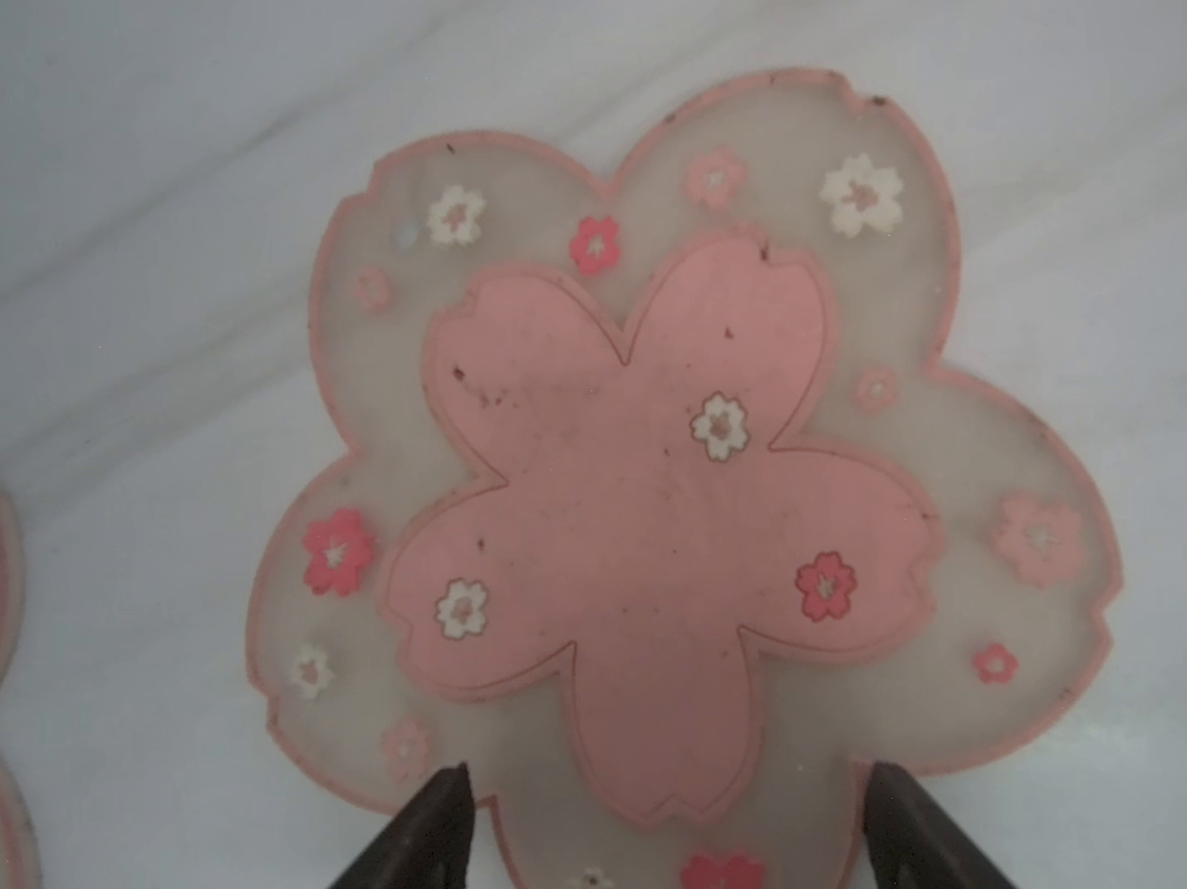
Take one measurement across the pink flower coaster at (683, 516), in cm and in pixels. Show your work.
Actual size ≈ 15.1 cm
Edge pixels: (334, 792), (955, 222)
Size in the image = √((955 − 334)² + (792 − 222)²) = 843 px
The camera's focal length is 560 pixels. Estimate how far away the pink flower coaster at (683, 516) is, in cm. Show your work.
Distance from the camera = focal length × actual size ÷ size in the image = 560 × 15.1 ÷ 843 = 10.0 cm
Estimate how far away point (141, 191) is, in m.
0.12
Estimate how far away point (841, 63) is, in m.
0.10
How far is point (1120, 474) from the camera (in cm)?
9.4
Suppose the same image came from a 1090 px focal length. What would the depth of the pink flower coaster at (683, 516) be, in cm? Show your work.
Distance from the camera = focal length × actual size ÷ size in the image = 1090 × 15.1 ÷ 843 = 19.5 cm
